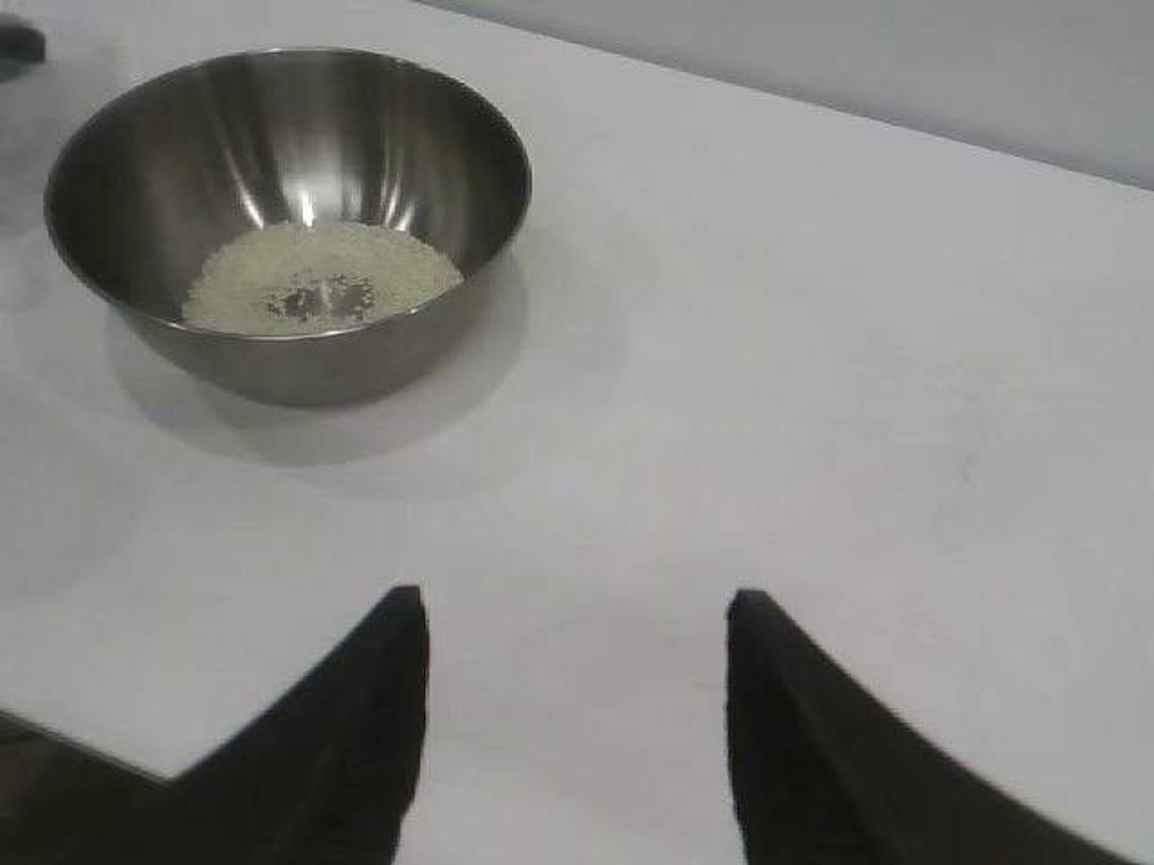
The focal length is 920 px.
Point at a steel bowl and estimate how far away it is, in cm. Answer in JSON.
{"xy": [235, 145], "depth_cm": 51.0}
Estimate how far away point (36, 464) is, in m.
0.434
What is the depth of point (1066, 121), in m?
0.651
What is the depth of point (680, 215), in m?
0.591
